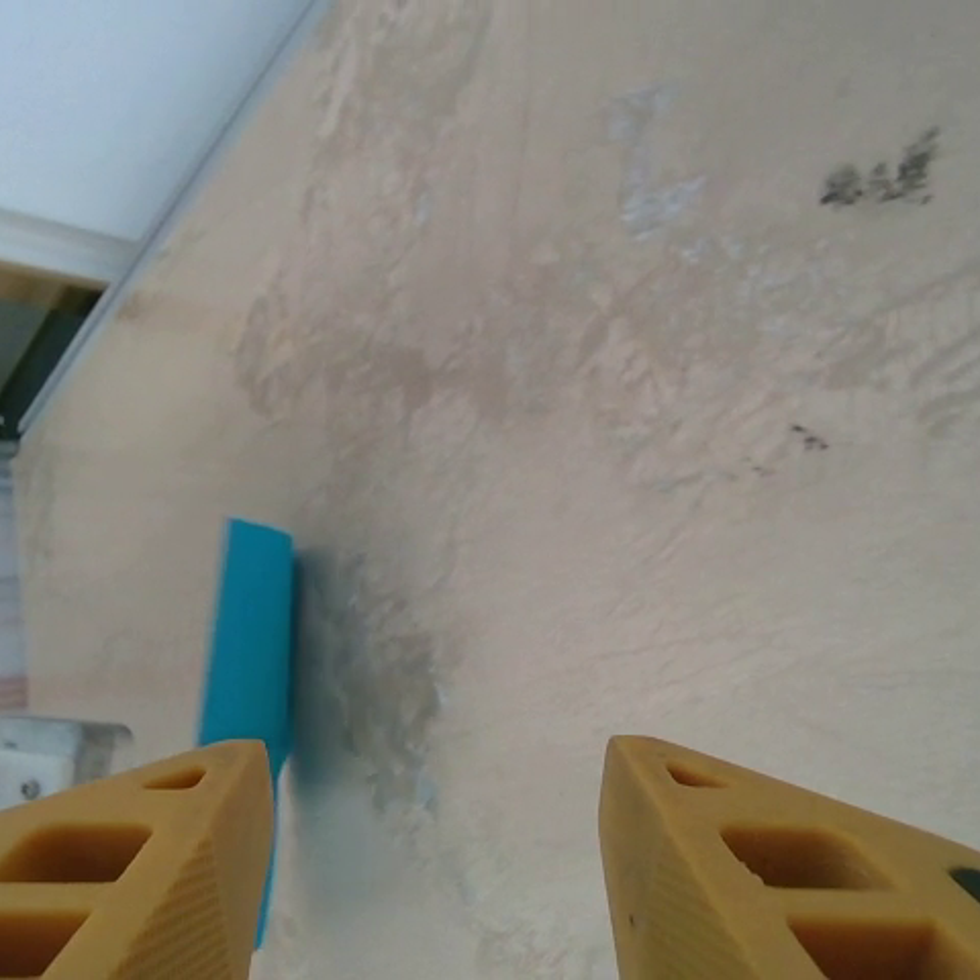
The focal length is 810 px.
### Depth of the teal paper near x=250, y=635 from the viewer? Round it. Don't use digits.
thirty-eight centimetres

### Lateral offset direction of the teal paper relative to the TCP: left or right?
left

